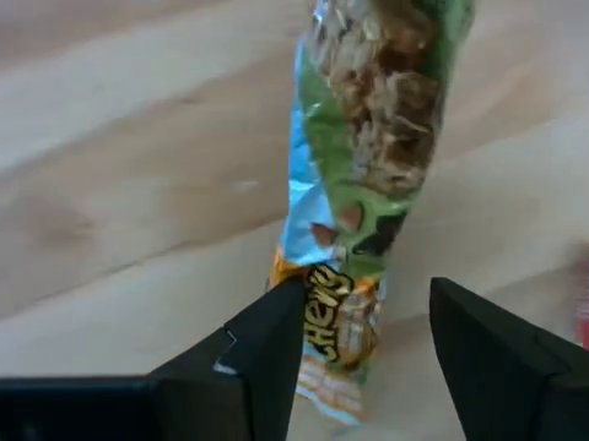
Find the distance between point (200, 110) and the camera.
11.7 cm.
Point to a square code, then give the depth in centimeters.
Not found.
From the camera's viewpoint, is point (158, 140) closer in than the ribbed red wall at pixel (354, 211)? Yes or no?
Ribbed red wall not found.
